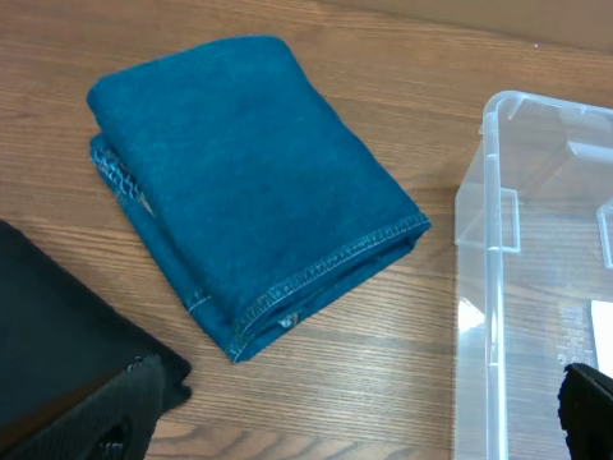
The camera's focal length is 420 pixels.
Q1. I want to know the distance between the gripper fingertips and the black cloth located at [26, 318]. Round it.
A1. It measures 34 centimeters.

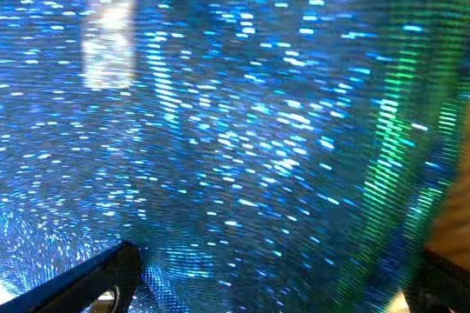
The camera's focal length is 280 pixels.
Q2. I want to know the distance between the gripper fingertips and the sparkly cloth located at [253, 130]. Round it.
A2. It measures 4 centimeters.

